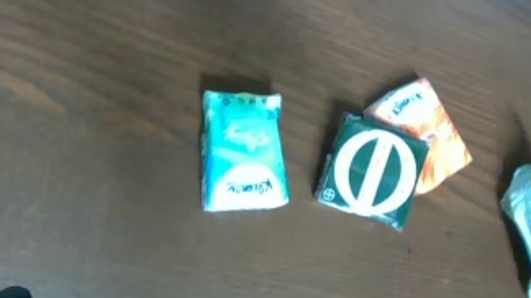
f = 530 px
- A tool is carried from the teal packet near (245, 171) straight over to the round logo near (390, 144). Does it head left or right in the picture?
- right
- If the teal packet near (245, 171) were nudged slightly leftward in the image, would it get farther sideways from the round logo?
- yes
